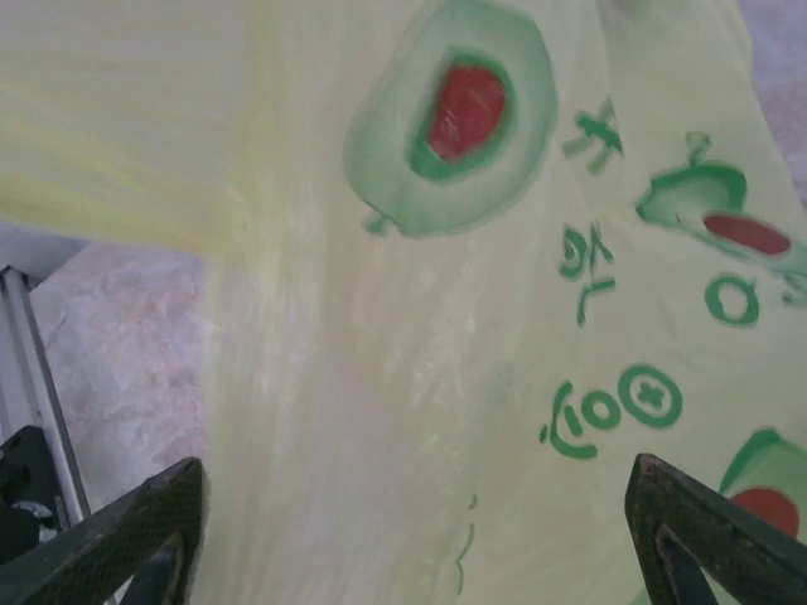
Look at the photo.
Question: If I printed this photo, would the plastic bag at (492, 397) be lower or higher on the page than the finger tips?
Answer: Higher.

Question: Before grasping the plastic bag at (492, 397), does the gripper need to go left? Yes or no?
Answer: No.

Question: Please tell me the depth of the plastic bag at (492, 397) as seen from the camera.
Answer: 30.1 cm.

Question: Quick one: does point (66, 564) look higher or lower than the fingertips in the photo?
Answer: Lower.

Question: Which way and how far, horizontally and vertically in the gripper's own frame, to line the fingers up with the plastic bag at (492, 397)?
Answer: Right 4.7 cm, then down 11.1 cm.

